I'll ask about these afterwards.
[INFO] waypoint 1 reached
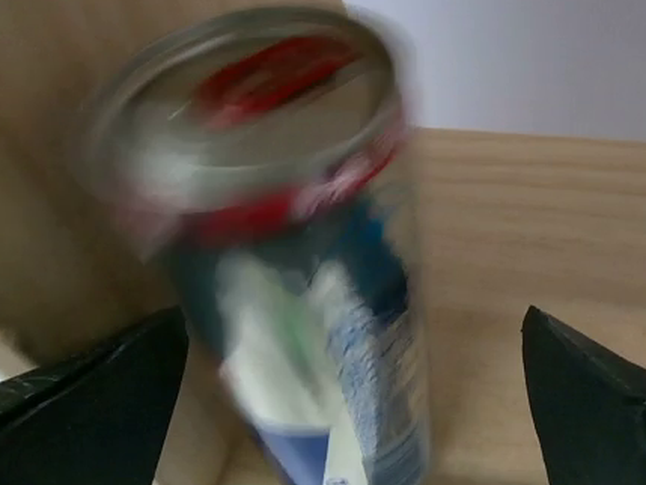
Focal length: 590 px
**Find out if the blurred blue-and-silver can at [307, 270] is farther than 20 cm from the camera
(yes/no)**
No.

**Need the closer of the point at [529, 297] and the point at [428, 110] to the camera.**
point at [529, 297]

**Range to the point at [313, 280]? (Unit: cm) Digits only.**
10.0

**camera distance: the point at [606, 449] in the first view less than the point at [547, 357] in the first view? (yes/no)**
Yes.

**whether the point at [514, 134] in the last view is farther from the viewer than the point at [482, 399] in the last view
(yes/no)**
Yes.

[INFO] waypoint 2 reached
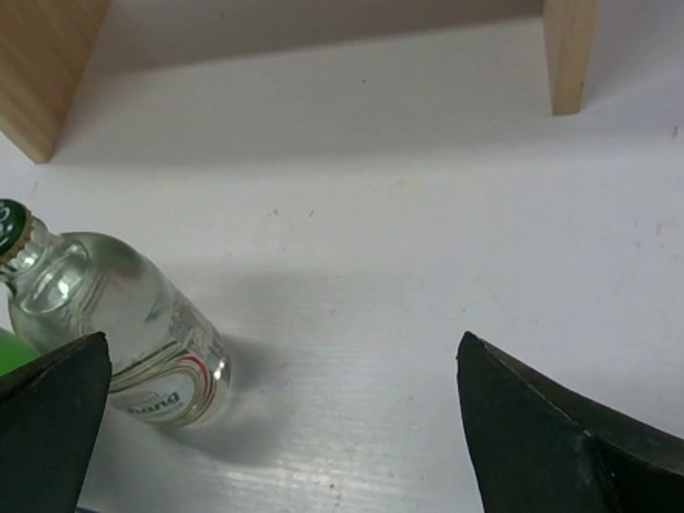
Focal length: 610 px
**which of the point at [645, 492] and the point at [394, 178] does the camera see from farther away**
point at [394, 178]

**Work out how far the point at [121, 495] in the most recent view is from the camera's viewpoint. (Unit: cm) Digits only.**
32.0

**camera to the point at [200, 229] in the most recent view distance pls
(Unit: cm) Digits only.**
39.9

